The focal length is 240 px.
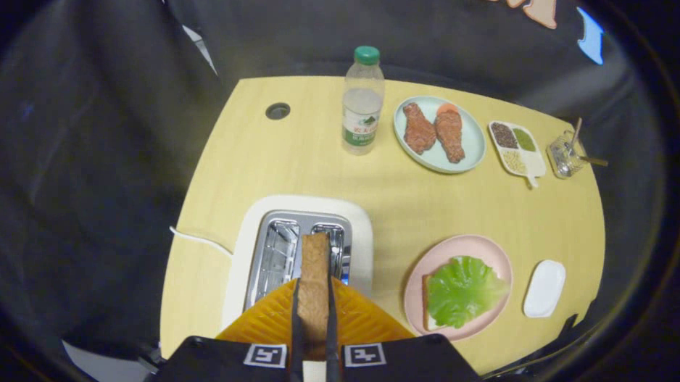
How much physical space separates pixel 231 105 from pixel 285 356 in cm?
61.4

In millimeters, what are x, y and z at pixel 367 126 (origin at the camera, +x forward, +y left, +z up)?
(358, -44, 115)

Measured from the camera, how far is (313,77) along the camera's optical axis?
0.57m

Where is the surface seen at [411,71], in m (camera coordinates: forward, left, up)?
(0.630, -0.231, 0.424)

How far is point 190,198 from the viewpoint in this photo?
40.6 centimetres

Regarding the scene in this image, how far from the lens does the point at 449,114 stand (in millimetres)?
474

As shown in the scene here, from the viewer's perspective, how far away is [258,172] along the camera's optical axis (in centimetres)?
43.3

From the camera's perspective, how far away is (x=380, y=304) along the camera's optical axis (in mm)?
326

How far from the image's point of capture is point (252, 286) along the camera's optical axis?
0.580ft

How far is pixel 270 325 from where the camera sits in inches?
3.38

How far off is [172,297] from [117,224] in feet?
0.99

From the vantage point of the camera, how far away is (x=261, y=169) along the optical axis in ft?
1.43

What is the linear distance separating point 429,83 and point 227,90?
69.5cm

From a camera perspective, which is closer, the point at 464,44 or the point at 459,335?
the point at 459,335

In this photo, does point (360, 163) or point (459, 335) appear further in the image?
point (360, 163)

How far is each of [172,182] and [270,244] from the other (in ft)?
1.92

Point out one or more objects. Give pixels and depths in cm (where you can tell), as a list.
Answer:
- bread slice (428, 320): 29.8 cm
- leafy greens (463, 289): 31.4 cm
- wooden table (299, 150): 45.7 cm
- small white tray (544, 288)
- green plate (473, 155): 44.4 cm
- pink plate (428, 259): 34.4 cm
